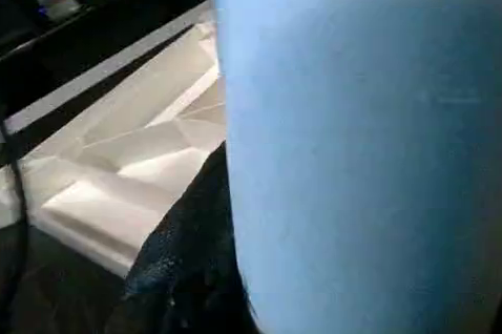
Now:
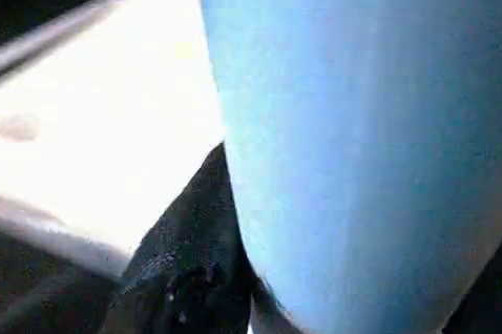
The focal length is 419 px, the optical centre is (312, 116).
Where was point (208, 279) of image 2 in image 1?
on the gripper
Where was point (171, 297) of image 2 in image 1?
on the gripper
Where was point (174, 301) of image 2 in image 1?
on the gripper
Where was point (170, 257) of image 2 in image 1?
on the gripper
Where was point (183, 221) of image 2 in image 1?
on the gripper
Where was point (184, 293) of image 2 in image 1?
on the gripper
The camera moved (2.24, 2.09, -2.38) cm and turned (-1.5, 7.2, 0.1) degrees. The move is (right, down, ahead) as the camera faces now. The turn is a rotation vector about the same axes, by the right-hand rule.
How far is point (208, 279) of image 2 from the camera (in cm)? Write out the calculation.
Same point in image 1: it moves with the camera, so can't triangulate
Estimated depth ≈ 6.5 cm
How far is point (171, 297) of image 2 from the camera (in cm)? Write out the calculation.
Same point in image 1: it moves with the camera, so can't triangulate
Estimated depth ≈ 5.9 cm
